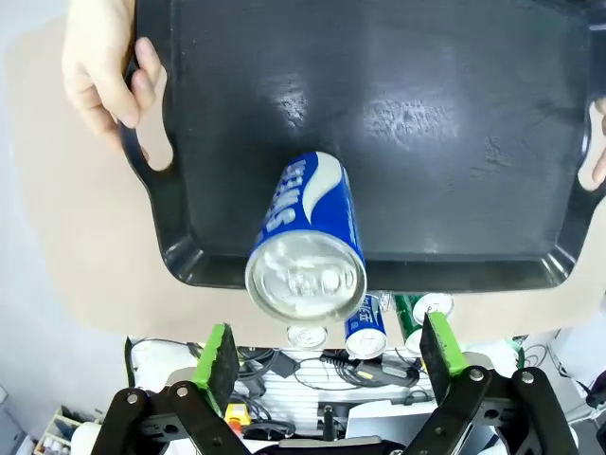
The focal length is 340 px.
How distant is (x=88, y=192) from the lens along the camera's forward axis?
483 millimetres

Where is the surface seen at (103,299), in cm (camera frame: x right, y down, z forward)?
(-38.3, 13.1, 57.9)

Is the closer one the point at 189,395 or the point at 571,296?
the point at 189,395

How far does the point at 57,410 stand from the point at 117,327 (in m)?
3.28

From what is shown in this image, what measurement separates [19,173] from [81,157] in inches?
6.79

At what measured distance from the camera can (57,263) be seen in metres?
0.55

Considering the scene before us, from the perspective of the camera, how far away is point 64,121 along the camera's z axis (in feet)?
1.41

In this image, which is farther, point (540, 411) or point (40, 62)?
point (40, 62)

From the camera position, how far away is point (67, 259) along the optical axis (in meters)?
0.54

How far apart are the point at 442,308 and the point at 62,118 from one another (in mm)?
609

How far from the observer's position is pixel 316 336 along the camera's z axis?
0.42 meters

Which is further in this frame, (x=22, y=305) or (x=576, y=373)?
(x=22, y=305)

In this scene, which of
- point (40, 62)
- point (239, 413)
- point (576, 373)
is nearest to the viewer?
point (40, 62)

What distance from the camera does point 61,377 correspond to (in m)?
2.22

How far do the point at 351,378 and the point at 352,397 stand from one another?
101 mm

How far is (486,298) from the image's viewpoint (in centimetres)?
53.8

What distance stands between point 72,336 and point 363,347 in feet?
7.82

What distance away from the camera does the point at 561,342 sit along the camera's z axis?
1.69 m

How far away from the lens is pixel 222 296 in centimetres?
55.5

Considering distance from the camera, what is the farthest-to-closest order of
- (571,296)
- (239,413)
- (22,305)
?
(22,305) > (239,413) > (571,296)

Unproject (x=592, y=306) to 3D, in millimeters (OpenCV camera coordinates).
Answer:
(639, 166, 547)

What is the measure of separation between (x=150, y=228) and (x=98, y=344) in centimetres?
201.5

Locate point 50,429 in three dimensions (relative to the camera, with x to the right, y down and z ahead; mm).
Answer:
(-2403, 1898, 2229)
